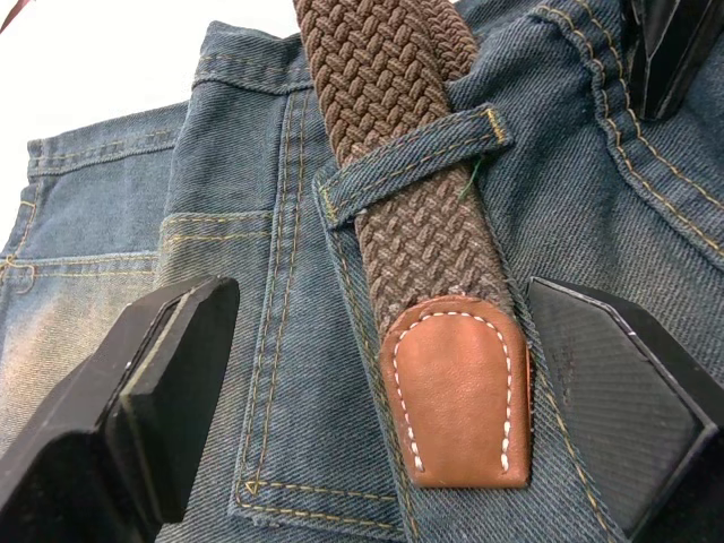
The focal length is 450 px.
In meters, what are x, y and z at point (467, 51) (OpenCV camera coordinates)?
(0.028, -0.059, 0.119)

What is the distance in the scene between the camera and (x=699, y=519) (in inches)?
2.36

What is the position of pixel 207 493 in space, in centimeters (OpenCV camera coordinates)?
(-3.5, 5.1, 10.0)

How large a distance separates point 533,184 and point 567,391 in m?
0.052

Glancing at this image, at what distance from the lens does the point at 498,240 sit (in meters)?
0.106

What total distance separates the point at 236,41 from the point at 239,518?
5.67 inches

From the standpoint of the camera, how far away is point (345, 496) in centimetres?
10.1

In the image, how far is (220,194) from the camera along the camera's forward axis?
14.1 centimetres

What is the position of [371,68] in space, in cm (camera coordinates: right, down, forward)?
(0.3, -5.4, 11.9)

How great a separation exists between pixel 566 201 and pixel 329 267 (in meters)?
0.063

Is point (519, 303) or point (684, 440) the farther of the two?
point (519, 303)

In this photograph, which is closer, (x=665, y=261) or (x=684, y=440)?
(x=684, y=440)

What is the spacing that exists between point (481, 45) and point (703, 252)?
75 millimetres

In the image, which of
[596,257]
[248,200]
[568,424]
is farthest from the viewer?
[248,200]

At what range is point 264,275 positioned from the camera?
13.0 cm

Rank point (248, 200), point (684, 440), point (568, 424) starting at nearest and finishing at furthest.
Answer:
point (684, 440), point (568, 424), point (248, 200)

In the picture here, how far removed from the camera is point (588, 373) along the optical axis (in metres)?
0.075

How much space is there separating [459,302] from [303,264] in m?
0.049

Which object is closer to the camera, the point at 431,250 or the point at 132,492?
the point at 132,492

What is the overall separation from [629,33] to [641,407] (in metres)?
0.091

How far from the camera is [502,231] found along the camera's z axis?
0.108 m

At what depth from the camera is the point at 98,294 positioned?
0.533 ft

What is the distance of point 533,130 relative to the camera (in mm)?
108
